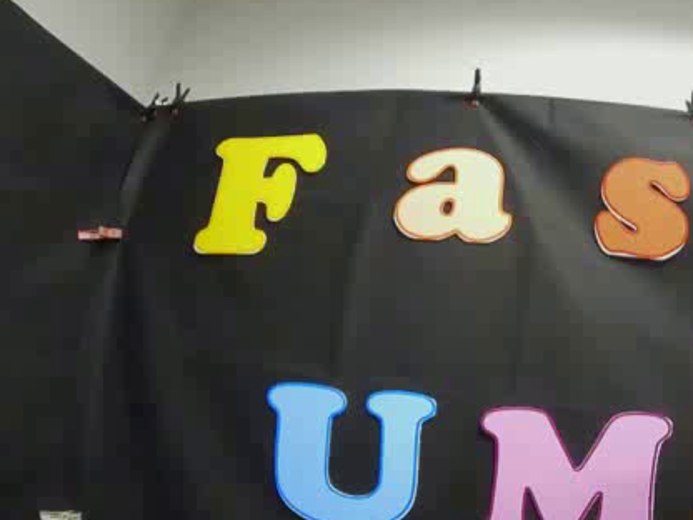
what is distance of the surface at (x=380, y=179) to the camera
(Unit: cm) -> 116 cm
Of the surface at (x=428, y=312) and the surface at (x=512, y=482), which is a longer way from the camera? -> The surface at (x=428, y=312)
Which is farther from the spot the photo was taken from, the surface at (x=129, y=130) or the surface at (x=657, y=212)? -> The surface at (x=129, y=130)
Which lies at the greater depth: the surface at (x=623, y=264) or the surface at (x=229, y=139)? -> The surface at (x=229, y=139)
